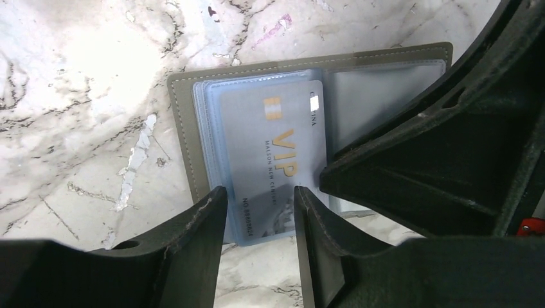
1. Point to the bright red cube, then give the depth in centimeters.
I don't see a bright red cube.
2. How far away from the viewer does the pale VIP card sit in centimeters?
Around 15.0 cm.
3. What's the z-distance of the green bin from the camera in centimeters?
I don't see the green bin anywhere in the frame.
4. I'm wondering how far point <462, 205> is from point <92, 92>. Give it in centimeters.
Approximately 18.0 cm.
